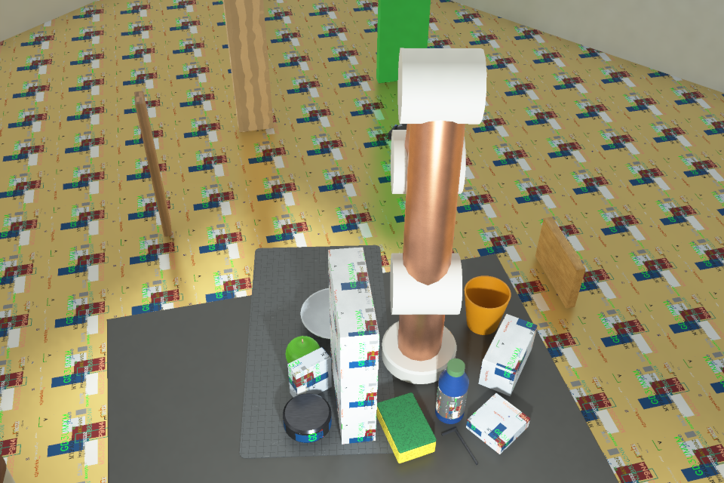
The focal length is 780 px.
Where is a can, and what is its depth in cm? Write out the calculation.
Pixel: (307, 417)
Edge pixels: (307, 393), (307, 442)
Size in pixels = 442 - 393 = 49 px
Real size ≈ 8.7 cm
Distance from the camera = focal length × real size / size in pixels = 780 × 8.7 / 49 = 138.5 cm
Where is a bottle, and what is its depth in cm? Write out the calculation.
Pixel: (452, 392)
Edge pixels: (437, 389), (467, 393)
Size in pixels = √((467 - 437)² + (393 - 389)²) = 30 px
Real size ≈ 5.1 cm
Distance from the camera = focal length × real size / size in pixels = 780 × 5.1 / 30 = 132.6 cm
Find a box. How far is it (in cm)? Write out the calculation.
Pixel: (498, 423)
Edge pixels: (479, 408), (516, 437)
Size in pixels = √((516 - 479)² + (437 - 408)²) = 47 px
Real size ≈ 8.0 cm
Distance from the camera = focal length × real size / size in pixels = 780 × 8.0 / 47 = 132.8 cm
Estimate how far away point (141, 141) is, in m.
3.626
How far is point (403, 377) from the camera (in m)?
1.440
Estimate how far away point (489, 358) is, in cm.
140.3
